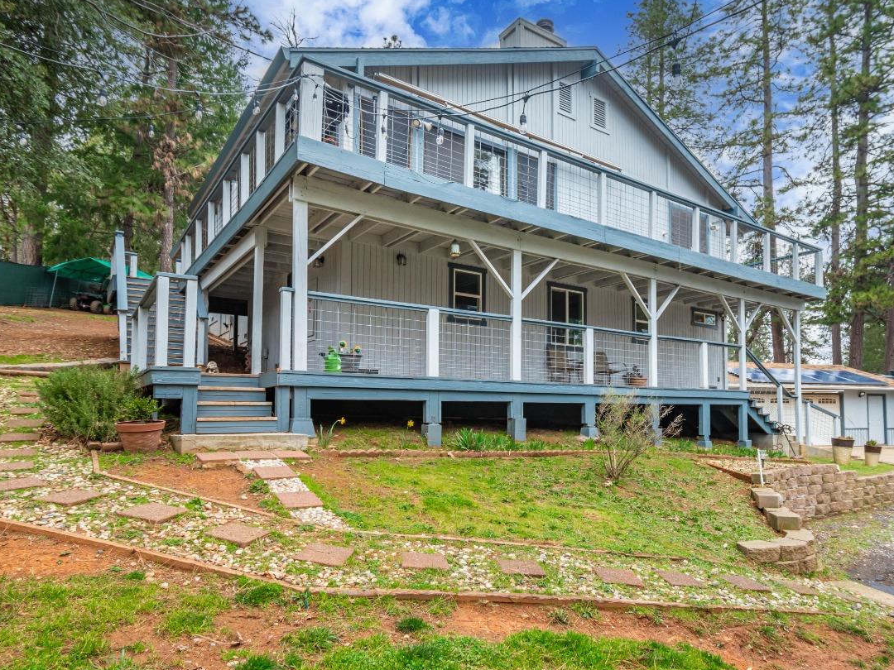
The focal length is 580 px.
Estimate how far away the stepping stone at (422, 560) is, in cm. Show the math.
Edge pixels: (401, 559), (447, 561)
Physical size ≈ 35.1 cm
Apparent size = √((447 - 401)² + (561 - 559)²) = 46 px
Distance from the camera = focal length · physical size / apparent size = 580 · 35.1 / 46 = 442.6 cm
